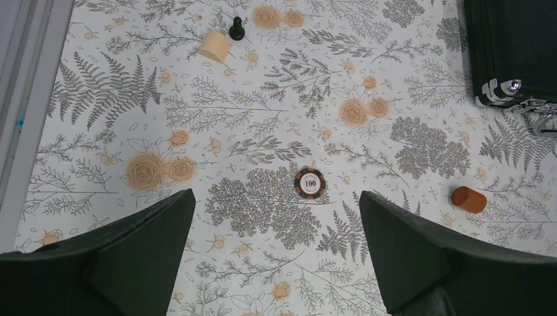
- If an object at the centre and the black briefcase were listed from left to right, would the black briefcase be listed after or before the centre object?
- After.
- Which is nearer the left edge of the frame, the brown block seen at 468,199 or the pale wooden block seen at 214,46?
- The pale wooden block.
- If a gradient fades the image to black at its bottom edge, which of the brown block seen at 468,199 or the black briefcase would be dimmed more?
- The brown block.
- If the brown block seen at 468,199 were in the middle of the frame, which direction, left or right, would the camera turn to put the pale wooden block seen at 214,46 there instead?
- Left.
- Which side should I shove the black briefcase from, left or right, so it slides out of the frame across the more distant side edge?
- Right.
